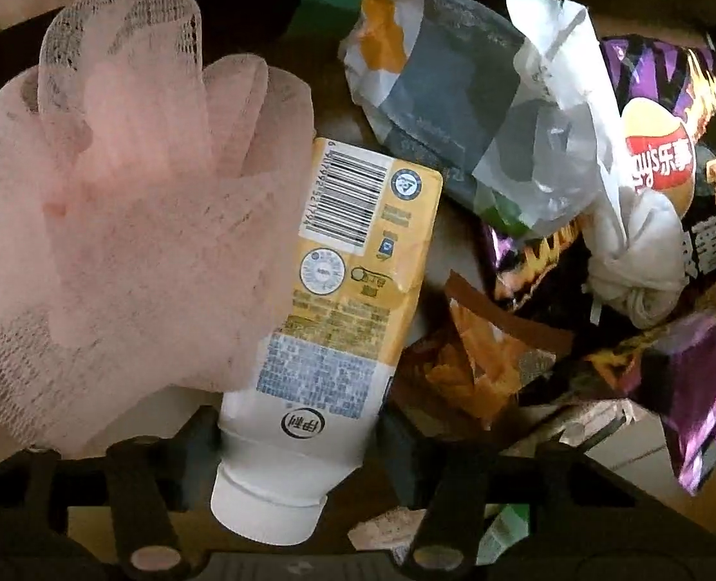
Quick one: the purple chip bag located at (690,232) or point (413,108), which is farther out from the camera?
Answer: the purple chip bag located at (690,232)
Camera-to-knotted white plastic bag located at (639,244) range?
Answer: 17 centimeters
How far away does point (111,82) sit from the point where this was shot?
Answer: 10 centimeters
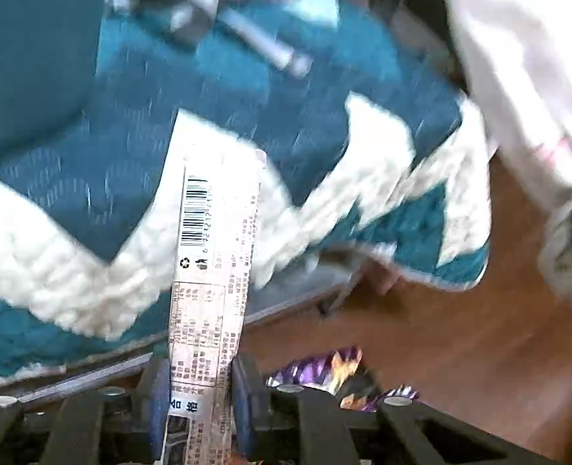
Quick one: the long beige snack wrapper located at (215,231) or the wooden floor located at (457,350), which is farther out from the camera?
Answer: the wooden floor
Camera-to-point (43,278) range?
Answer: 26 centimeters
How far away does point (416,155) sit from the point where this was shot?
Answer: 44 centimeters
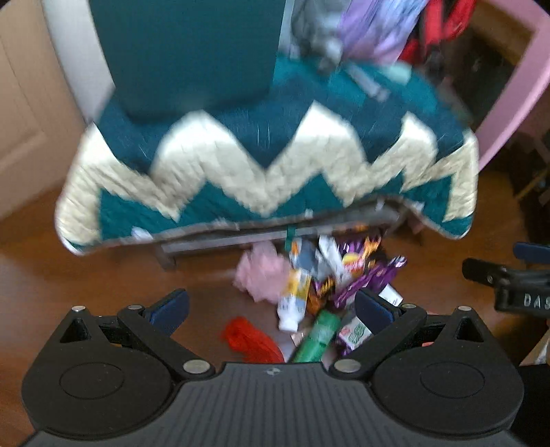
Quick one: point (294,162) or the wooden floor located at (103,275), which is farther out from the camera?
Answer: the wooden floor located at (103,275)
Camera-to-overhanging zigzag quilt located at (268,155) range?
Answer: 29 centimeters
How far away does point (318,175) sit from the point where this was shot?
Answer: 33 centimeters
